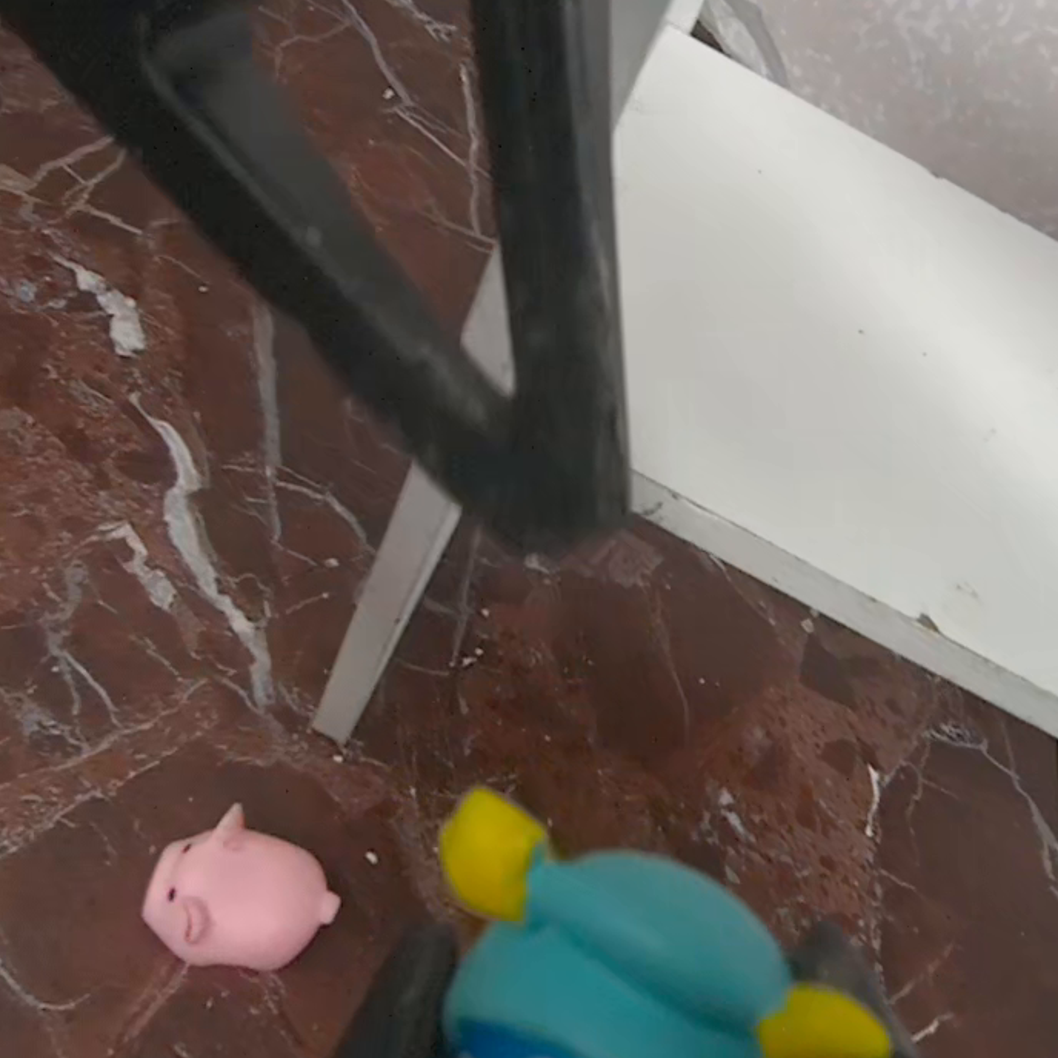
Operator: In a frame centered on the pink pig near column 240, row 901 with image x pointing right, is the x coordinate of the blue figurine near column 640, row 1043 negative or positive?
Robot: positive
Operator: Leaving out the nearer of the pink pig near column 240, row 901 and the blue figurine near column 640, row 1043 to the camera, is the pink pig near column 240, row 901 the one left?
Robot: yes
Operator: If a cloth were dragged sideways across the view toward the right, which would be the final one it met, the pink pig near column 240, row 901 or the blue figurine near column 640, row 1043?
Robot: the blue figurine
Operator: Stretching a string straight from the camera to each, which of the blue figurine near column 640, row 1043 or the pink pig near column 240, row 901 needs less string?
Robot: the blue figurine
